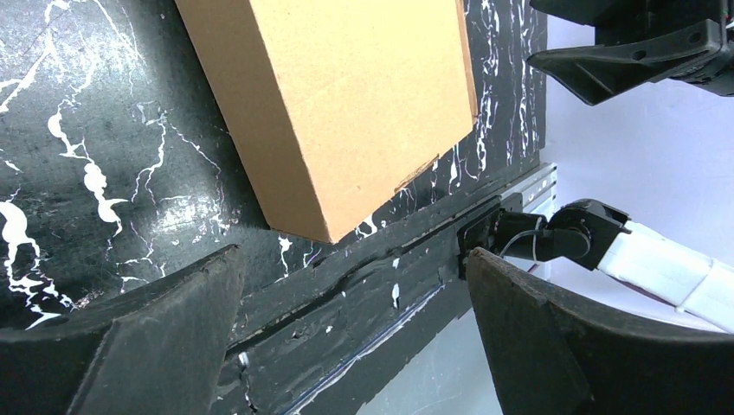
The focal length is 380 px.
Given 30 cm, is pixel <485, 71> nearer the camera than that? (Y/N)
N
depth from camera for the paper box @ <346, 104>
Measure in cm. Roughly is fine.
Close to 20 cm.
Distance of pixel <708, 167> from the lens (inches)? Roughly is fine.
Close to 23 in.
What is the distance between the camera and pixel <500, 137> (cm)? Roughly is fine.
52 cm from the camera.
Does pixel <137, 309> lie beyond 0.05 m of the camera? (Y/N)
Y
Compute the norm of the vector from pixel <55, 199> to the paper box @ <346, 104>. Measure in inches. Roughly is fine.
approx 6 in
